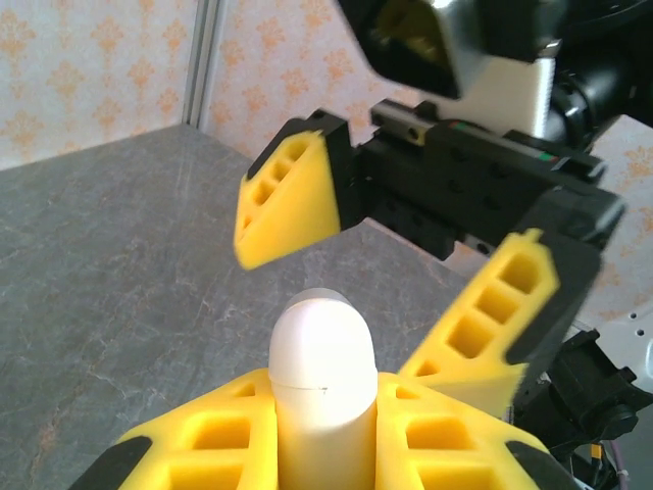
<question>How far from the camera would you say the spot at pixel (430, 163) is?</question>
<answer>16.2 centimetres</answer>
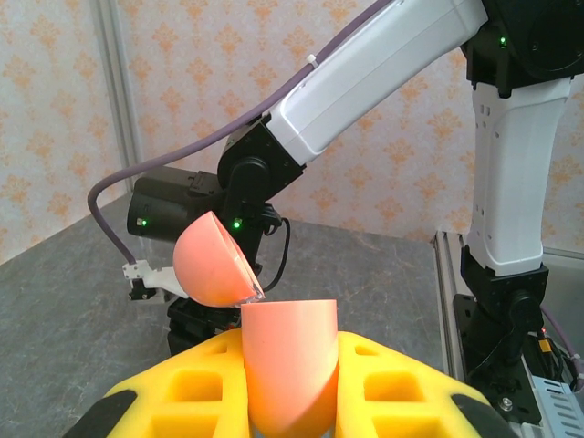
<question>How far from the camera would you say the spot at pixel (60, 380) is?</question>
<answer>40.7 centimetres</answer>
